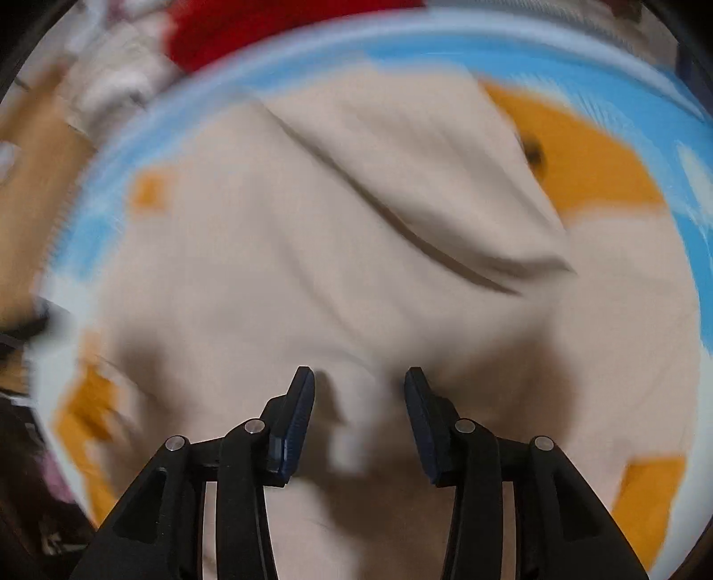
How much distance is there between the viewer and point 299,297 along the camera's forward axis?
14.5 centimetres

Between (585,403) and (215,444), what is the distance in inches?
6.67

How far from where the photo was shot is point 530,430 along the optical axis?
108mm

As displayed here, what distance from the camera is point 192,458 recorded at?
0.064 m

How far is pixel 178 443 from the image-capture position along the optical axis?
0.066 metres

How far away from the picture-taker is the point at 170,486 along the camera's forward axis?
0.047m

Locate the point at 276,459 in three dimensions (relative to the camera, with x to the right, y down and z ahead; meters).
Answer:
(-0.023, 0.045, 0.068)

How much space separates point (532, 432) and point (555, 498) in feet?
0.252

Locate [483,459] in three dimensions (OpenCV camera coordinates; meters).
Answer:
(0.034, 0.042, 0.060)

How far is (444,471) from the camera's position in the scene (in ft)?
0.208

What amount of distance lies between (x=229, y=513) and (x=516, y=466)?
7.8cm

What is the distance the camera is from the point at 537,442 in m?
0.065

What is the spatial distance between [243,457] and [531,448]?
0.085 meters

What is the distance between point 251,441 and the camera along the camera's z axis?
2.77 inches

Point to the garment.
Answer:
(356,232)
